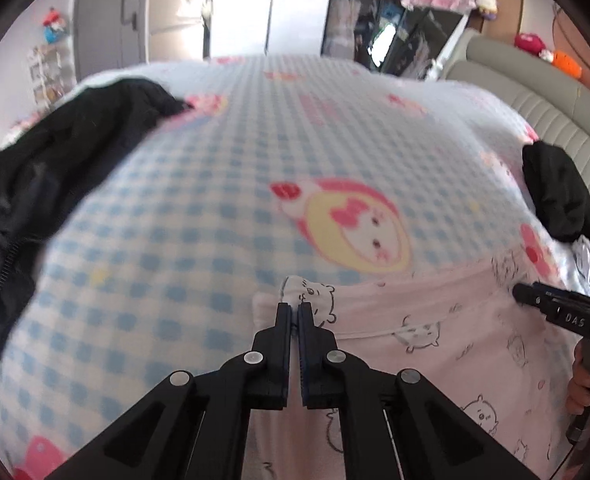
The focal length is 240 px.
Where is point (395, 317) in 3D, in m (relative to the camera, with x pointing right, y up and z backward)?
(0.062, -0.048, -0.133)

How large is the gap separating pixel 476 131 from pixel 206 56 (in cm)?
170.1

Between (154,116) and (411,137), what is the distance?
448 mm

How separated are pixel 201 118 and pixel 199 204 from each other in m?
0.222

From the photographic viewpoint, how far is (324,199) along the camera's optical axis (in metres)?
0.224

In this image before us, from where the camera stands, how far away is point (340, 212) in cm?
21.4

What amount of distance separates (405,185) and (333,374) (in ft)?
0.846

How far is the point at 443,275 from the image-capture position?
16.0cm

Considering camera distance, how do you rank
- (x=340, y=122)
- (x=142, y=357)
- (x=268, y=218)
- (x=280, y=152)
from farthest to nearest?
(x=340, y=122) > (x=280, y=152) > (x=268, y=218) > (x=142, y=357)

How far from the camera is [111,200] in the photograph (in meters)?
0.193

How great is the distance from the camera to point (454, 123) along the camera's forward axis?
51.2 cm

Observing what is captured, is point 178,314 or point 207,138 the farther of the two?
point 207,138

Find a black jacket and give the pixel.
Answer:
[52,165]

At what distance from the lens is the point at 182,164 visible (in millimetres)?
239

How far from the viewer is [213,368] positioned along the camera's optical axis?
0.106 meters

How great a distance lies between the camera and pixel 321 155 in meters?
0.283

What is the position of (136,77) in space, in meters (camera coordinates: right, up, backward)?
(-0.374, 0.392, -0.377)

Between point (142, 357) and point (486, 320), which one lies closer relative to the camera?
point (142, 357)
